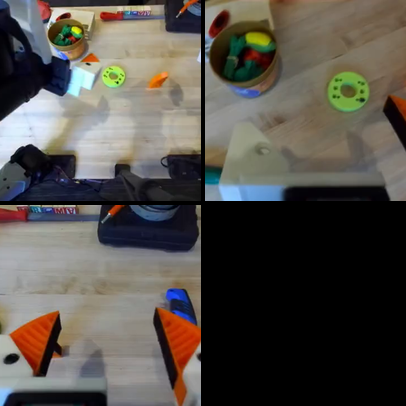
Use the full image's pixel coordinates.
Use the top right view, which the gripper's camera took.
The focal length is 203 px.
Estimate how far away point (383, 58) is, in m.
0.52
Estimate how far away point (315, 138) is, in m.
0.45
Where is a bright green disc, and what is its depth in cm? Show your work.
Pixel: (348, 91)
Endpoints: (328, 91), (369, 91)
Span in the image = 369 - 328 = 41 px
Real span ≈ 9.2 cm
Depth = focal length · real span / span in the image = 203 · 9.2 / 41 = 45.6 cm
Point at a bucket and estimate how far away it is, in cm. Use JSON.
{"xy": [244, 58], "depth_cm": 45.6}
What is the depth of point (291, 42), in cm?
55.6
